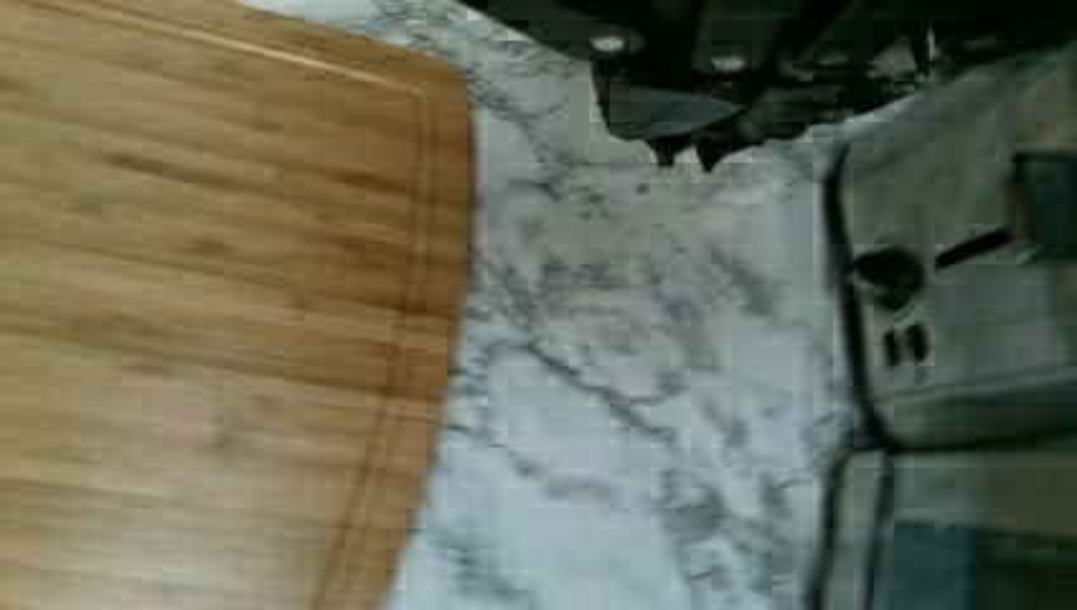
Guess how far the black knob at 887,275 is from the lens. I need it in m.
Roughly 0.359 meters.
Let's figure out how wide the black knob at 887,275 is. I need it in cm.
Roughly 2.8 centimeters.
